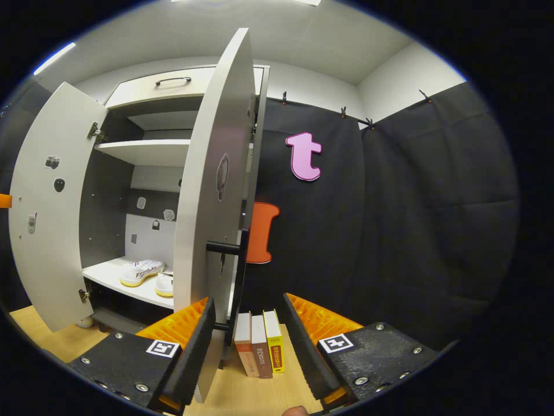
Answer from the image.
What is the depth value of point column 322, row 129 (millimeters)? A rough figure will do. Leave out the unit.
837

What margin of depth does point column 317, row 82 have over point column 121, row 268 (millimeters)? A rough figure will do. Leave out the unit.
593

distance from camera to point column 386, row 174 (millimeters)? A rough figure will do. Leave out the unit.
762

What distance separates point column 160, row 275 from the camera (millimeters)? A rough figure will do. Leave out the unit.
388

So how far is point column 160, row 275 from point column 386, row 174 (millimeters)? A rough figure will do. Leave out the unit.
1019

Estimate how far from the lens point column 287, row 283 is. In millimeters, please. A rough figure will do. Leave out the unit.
742

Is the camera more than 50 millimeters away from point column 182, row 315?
Yep.

